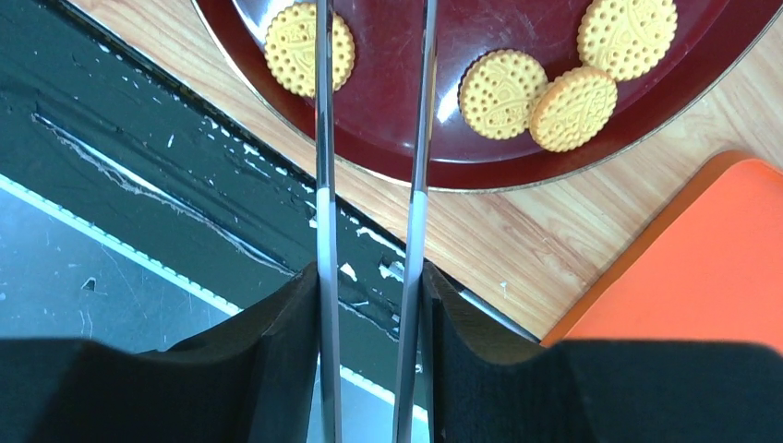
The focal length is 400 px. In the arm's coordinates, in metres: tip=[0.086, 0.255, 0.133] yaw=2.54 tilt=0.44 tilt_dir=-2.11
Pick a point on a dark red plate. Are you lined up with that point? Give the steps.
Dark red plate: at (531, 27)
Spot straight below the gripper: (385, 173)
Gap right in the picture: about 0.081 m
Gap up in the picture: about 0.086 m
Picture right, in the arm's axes = (cos(yaw), sin(yaw)) = (cos(2.54), sin(2.54)) = (-0.824, 0.566)
Picture up, in the arm's axes = (-sin(yaw), cos(yaw)) = (-0.566, -0.824)
Move = gap right * picture right + gap up * picture up = 0.081 * (-0.824, 0.566) + 0.086 * (-0.566, -0.824) = (-0.115, -0.025) m
New position = tip + move = (0.086, 0.255) + (-0.115, -0.025) = (-0.029, 0.230) m
Distance to move = sqrt((-0.115)^2 + (-0.025)^2) = 0.118 m
Lined up (within 0.02 m)? 0.118 >= 0.02, so no
